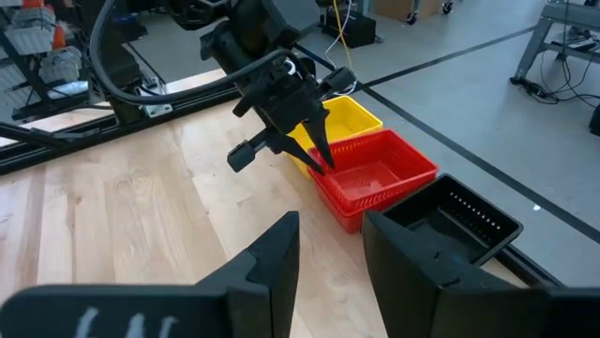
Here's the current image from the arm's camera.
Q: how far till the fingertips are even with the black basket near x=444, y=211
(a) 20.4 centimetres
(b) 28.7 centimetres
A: b
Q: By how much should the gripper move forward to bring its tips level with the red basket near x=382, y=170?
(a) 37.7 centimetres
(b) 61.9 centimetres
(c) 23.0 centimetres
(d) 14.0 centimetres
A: a
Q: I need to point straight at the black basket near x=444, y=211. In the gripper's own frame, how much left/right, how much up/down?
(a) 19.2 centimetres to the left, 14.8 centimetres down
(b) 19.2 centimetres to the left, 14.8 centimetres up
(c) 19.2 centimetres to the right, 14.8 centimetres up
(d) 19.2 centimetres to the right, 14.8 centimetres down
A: d
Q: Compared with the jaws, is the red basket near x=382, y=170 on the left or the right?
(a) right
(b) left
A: a
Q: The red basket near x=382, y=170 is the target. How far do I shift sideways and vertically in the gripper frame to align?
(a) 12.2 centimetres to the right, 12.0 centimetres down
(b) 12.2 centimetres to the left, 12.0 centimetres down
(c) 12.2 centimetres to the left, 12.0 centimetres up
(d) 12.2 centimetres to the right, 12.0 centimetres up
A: a
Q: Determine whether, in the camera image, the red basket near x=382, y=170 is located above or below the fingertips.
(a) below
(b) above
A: b
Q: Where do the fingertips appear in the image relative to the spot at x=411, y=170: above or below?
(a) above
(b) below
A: b
